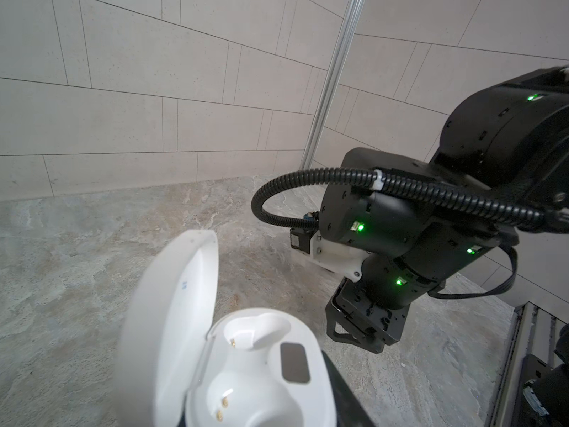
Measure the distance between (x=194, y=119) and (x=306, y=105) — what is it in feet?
1.37

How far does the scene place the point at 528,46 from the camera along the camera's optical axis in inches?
21.81

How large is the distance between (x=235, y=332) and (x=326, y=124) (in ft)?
3.02

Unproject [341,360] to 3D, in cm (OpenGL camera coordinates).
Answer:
(7.7, -18.8, -32.7)

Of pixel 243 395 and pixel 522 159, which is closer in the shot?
pixel 243 395

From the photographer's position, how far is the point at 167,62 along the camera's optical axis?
51.6 centimetres

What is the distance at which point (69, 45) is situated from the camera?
0.40m

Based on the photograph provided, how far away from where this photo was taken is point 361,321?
0.855ft

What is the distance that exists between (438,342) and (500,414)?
0.10m

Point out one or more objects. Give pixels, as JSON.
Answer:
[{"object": "open white charging case", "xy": [252, 369]}]

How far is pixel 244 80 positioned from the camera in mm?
659

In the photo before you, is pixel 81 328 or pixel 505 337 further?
pixel 505 337

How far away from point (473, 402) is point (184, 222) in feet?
1.78

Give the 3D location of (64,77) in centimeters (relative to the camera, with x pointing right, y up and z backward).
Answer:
(-40.7, 23.5, -41.3)

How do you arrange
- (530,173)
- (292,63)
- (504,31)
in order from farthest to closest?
1. (292,63)
2. (504,31)
3. (530,173)

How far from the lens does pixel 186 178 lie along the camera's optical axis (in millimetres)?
680

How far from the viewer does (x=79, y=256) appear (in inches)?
12.99

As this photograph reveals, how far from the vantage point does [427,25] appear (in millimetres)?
661
